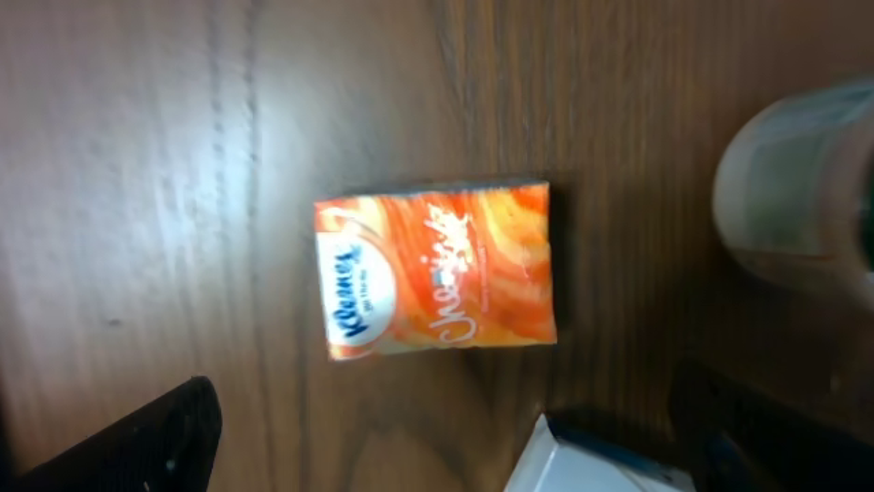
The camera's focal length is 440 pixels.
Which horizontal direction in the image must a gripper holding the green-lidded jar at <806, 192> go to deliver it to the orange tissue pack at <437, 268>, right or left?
left
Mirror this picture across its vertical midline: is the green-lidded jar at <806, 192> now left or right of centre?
left
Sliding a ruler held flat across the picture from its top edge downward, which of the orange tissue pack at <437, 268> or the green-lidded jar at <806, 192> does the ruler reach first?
the green-lidded jar
